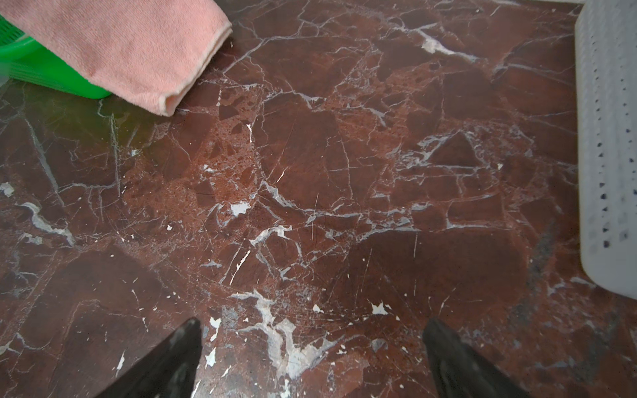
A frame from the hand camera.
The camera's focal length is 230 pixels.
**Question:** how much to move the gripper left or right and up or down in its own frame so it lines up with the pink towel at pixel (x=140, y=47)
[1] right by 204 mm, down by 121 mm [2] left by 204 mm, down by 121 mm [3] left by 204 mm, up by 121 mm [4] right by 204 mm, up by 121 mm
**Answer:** 3

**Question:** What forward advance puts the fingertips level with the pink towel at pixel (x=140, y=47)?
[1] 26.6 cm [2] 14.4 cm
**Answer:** 1

